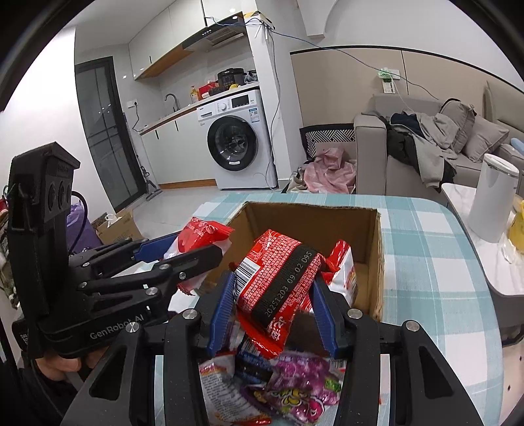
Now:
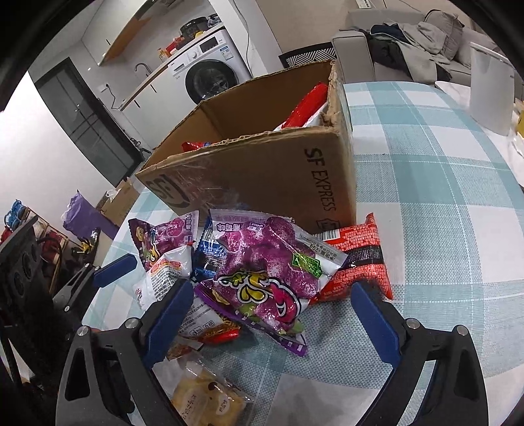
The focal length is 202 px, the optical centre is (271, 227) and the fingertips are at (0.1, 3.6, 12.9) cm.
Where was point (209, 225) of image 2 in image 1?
[247, 338]
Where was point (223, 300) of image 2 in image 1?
[262, 399]
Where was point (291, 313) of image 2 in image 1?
[318, 413]
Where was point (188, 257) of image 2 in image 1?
[232, 363]
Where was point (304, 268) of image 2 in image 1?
[331, 388]
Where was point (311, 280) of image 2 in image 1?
[334, 395]
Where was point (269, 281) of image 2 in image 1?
[308, 396]
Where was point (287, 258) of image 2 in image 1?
[323, 383]
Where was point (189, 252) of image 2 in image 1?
[233, 359]
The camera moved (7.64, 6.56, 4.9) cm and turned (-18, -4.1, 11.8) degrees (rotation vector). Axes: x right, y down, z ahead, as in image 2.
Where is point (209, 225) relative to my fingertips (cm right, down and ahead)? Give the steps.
Same point in image 1: (247, 338)
Lens distortion: large, but it mostly cancels out here
Without the rotation = (247, 338) rotated by (18, 4.1, -11.8) degrees = (278, 266)
Disparity in x = 278 - 209 = 69 px
Pixels from centre = 278 - 271 = 7 px
Depth = (focal length * move right - pixels from centre * move ahead) / disparity = (202 * 7.64 - 7 * 4.9) / 69 = (1543.28 - 34.3) / 69 = 1508.98 / 69 = 21.9 cm
Right of the camera ~ -7.0 cm
Down from the camera ~ -0.2 cm
Offset = (right, down, depth) - fingertips = (-7.0, -0.2, 21.9) - (0.1, 3.6, 12.9) = (-7.1, -3.8, 9.0) cm
Would closing now pinch that exact spot? no
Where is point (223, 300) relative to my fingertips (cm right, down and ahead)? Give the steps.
Same point in image 1: (262, 399)
Lens distortion: too large to triangulate
Estimated depth ~ 15.9 cm
Right of the camera ~ -4.1 cm
Down from the camera ~ 6.2 cm
Offset = (right, down, depth) - fingertips = (-4.1, 6.2, 15.9) - (0.1, 3.6, 12.9) = (-4.2, 2.6, 3.0) cm
Would closing now pinch that exact spot? no
